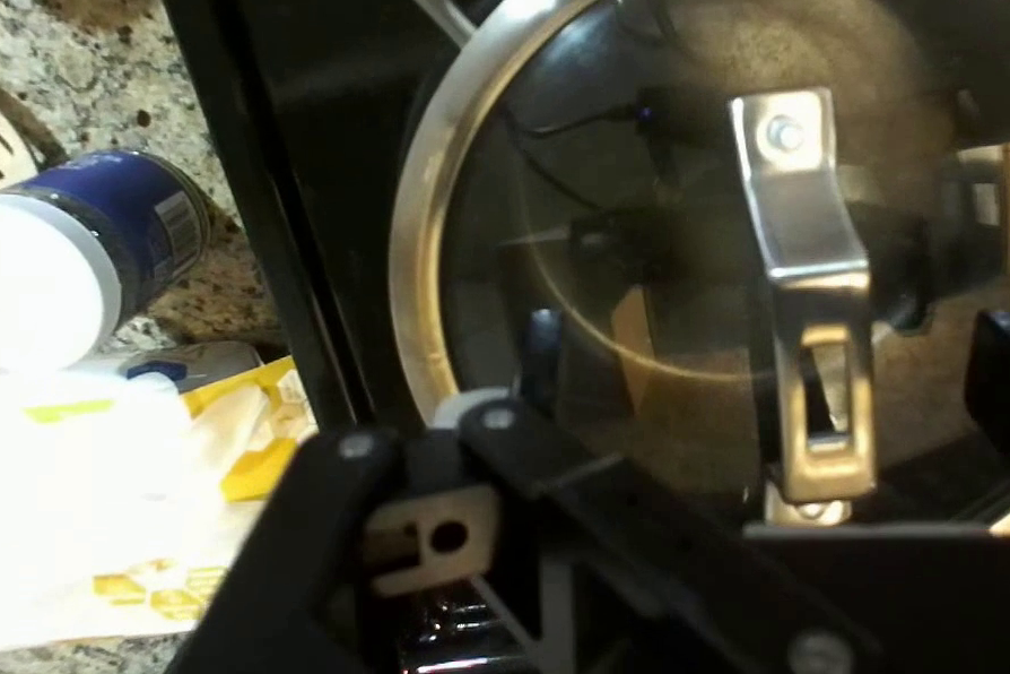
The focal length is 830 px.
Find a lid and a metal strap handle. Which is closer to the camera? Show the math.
Lid: at (15, 276), depth ≈ 29.1 cm
Metal strap handle: at (813, 253), depth ≈ 14.9 cm
Comparison: 14.9 < 29.1
Closer to the camera: metal strap handle
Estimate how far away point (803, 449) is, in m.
0.156
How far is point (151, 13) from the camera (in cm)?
33.6
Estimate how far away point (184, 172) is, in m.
0.360
